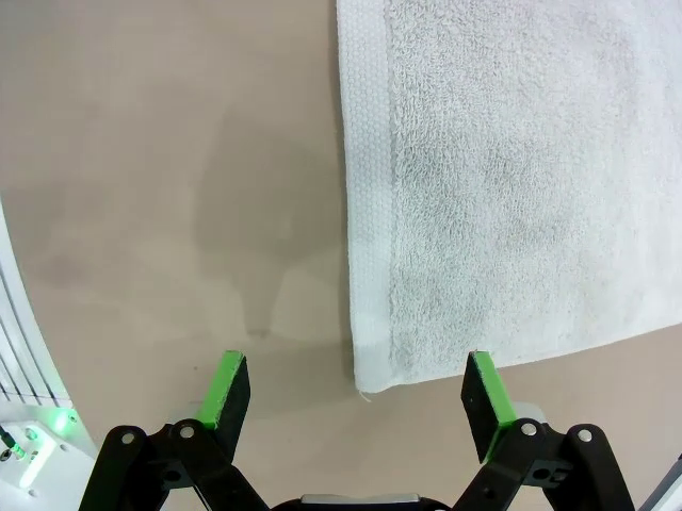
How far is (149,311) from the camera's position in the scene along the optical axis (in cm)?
15.1

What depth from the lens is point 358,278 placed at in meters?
0.155

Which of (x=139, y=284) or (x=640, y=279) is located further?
(x=640, y=279)

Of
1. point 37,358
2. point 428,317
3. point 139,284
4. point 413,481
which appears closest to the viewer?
point 139,284

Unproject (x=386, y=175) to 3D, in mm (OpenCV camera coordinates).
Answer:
(16, -33, 139)

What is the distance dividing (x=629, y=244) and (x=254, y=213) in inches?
7.33

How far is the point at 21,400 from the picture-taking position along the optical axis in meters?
0.323

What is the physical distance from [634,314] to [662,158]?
0.309 ft

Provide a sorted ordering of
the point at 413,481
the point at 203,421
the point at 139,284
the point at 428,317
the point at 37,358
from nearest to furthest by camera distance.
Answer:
the point at 203,421, the point at 139,284, the point at 428,317, the point at 413,481, the point at 37,358

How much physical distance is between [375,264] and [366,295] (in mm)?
14

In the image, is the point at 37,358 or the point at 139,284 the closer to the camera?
the point at 139,284

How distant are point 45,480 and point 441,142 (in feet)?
1.584

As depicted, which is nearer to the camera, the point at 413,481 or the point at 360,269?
the point at 360,269

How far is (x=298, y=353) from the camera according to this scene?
166 mm

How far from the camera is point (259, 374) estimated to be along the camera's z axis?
0.169m

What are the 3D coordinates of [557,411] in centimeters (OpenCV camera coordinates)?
(13.7, 9.4, 20.6)

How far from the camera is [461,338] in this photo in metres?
0.172

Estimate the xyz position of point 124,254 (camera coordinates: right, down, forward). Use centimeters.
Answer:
(-8.9, -0.4, 14.0)

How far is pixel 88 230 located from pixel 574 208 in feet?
0.693

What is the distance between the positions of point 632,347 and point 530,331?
98 mm

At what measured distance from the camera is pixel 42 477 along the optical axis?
28.1cm

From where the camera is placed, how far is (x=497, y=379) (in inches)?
4.41

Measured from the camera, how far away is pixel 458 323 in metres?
0.169
